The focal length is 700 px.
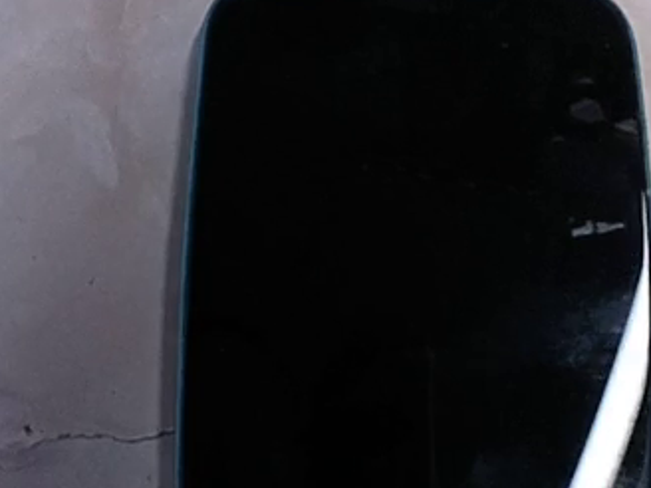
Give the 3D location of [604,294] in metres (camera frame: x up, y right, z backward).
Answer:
(-0.007, 0.040, -0.096)

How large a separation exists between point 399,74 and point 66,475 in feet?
0.28

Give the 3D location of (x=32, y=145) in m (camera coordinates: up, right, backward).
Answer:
(0.019, -0.054, -0.122)

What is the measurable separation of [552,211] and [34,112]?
9.3cm

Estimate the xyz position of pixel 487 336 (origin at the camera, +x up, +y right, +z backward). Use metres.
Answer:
(-0.013, 0.023, -0.097)

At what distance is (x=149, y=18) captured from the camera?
124mm

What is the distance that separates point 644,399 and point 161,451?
75mm

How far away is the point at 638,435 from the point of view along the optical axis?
0.09 meters

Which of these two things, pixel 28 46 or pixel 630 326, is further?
pixel 28 46

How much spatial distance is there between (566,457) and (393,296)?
34 millimetres

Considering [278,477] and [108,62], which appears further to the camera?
[108,62]

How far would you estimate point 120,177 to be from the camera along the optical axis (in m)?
0.12

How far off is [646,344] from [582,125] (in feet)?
0.11

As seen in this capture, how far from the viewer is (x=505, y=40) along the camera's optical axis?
10.7cm

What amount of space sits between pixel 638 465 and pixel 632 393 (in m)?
0.01

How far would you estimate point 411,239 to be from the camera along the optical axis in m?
0.10

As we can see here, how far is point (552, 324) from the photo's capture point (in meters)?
0.10

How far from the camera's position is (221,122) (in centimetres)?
10.9

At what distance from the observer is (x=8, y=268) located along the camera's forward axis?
117mm

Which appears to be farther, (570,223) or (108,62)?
(108,62)

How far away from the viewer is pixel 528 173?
102mm
